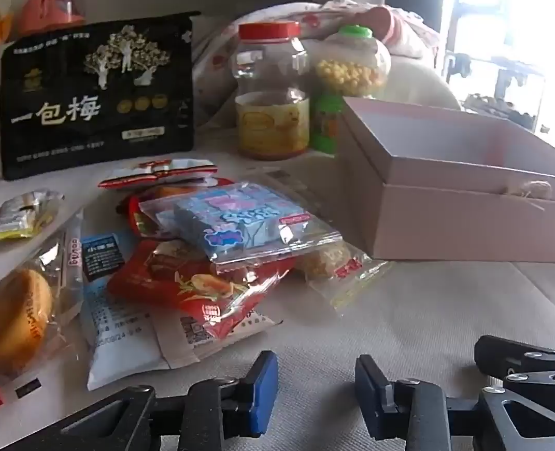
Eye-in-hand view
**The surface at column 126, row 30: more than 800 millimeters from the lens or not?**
no

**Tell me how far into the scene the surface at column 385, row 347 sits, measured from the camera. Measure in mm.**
178

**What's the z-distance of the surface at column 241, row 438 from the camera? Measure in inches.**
5.2

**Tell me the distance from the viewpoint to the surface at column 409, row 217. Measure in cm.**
23.0

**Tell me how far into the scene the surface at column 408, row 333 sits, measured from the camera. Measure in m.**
0.187

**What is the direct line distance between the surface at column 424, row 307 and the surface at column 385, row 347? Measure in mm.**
42

